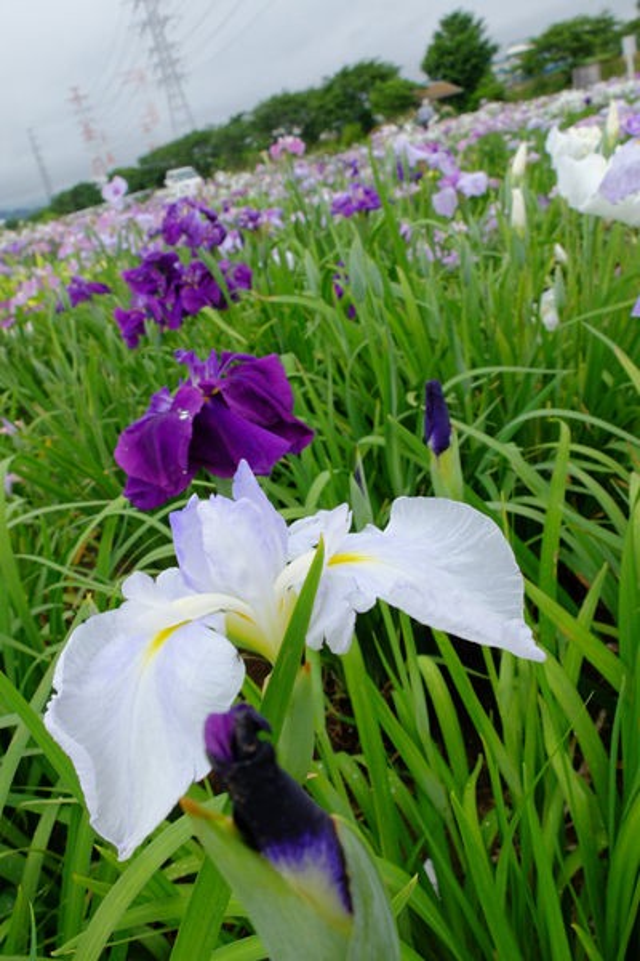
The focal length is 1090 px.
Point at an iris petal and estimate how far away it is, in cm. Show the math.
Pixel: (141, 708)
Edge pixels: (119, 852), (170, 577)
Span in pixels = √((170 - 119)² + (852 - 577)²) = 280 px
True span ≈ 7.3 cm
Distance from the camera = focal length · true span / span in pixels = 1090 · 7.3 / 280 = 28.4 cm
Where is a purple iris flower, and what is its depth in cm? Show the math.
Pixel: (274, 803)
Edge pixels: (213, 715), (349, 913)
Span in pixels = √((349 - 213)² + (913 - 715)²) = 240 px
True span ≈ 4.9 cm
Distance from the camera = focal length · true span / span in pixels = 1090 · 4.9 / 240 = 22.3 cm
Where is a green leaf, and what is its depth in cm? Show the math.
Pixel: (292, 649)
Edge pixels: (274, 740), (322, 542)
Span in pixels = √((322 - 274)² + (740 - 542)²) = 204 px
True span ≈ 5.3 cm
Distance from the camera = focal length · true span / span in pixels = 1090 · 5.3 / 204 = 28.3 cm
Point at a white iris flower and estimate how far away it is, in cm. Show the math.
Pixel: (252, 607)
Edge pixels: (55, 732), (482, 516)
Span in pixels = √((482 - 55)² + (732 - 516)²) = 479 px
True span ≈ 13.4 cm
Distance from the camera = focal length · true span / span in pixels = 1090 · 13.4 / 479 = 30.5 cm
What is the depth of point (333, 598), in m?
0.308
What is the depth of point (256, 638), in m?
0.317
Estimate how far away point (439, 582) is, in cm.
30.1
